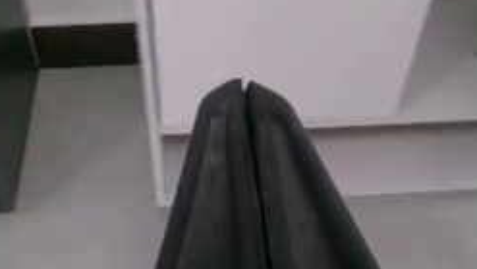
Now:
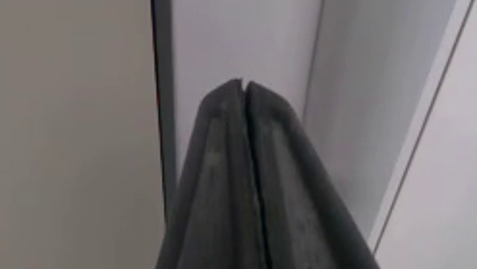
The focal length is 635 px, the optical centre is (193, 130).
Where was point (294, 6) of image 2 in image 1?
out of view
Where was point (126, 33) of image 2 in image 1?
out of view
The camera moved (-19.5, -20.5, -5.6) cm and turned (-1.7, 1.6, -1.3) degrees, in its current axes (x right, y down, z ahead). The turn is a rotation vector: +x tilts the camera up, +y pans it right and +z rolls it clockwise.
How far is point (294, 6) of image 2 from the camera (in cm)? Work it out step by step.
Same point in image 1: out of view, so can't triangulate
Depth by eye ~ 63.2 cm
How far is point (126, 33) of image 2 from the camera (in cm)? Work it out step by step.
Same point in image 1: out of view, so can't triangulate
Depth by eye ~ 34.3 cm
